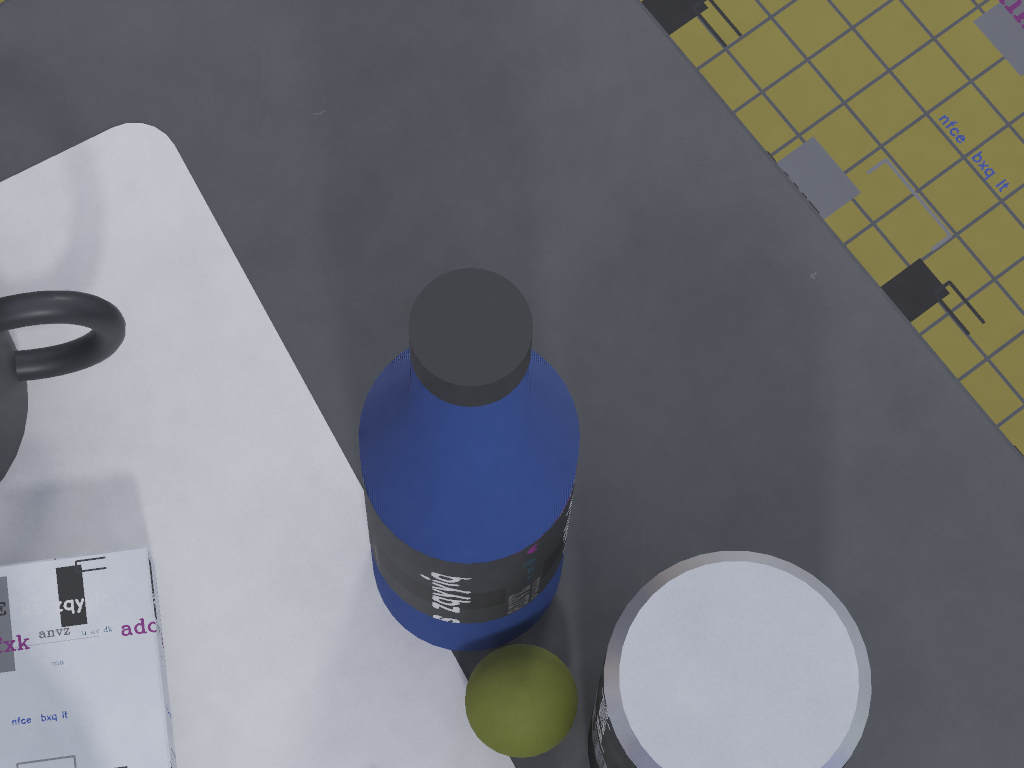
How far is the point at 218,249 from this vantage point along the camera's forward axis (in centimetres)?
95.2

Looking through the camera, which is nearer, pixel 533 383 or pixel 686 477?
pixel 533 383

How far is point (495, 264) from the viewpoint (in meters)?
0.953

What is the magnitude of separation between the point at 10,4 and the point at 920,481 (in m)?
0.341

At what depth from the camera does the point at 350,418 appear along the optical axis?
0.937 m

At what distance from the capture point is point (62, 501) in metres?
0.926

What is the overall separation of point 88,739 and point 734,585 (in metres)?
0.207

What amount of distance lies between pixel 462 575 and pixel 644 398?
0.144m

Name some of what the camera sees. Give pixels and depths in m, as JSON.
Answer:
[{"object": "ball", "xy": [521, 700], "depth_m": 0.875}]

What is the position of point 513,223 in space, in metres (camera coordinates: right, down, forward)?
(0.000, -0.053, 0.957)

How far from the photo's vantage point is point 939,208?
192.3cm

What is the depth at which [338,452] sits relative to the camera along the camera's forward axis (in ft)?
3.059

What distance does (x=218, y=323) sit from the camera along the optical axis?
945 millimetres

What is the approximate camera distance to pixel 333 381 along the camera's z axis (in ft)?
3.085

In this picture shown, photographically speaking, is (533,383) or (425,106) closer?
(533,383)

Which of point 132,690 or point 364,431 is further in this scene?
point 132,690

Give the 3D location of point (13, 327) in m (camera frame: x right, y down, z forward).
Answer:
(-0.148, -0.017, 0.868)
